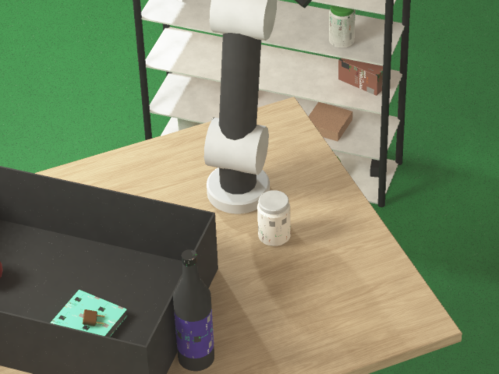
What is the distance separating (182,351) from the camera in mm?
3373

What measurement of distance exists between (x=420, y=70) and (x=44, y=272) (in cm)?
205.8

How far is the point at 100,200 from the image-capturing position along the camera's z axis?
3.585 meters

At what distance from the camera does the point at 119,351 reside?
10.690 feet

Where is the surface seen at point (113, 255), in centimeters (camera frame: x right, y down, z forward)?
(-30.0, 15.2, 364.6)

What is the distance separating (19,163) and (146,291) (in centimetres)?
158.2

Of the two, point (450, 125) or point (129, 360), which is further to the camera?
point (450, 125)

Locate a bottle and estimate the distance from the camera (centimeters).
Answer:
[193,317], 328.8 centimeters

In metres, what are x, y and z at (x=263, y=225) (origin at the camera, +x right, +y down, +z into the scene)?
(0.030, 0.085, 3.622)

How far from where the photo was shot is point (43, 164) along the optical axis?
5.036 meters

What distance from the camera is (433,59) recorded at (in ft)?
17.593

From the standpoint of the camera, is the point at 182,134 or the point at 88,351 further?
the point at 182,134

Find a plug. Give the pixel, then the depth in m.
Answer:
(91, 318), 3.457 m

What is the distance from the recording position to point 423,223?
480.4 centimetres

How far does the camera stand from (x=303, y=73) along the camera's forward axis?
476.6cm

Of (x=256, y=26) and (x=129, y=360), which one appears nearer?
(x=129, y=360)

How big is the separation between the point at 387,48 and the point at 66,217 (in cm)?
119.7

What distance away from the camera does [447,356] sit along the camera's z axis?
4426 mm

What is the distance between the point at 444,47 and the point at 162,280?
2.107 meters
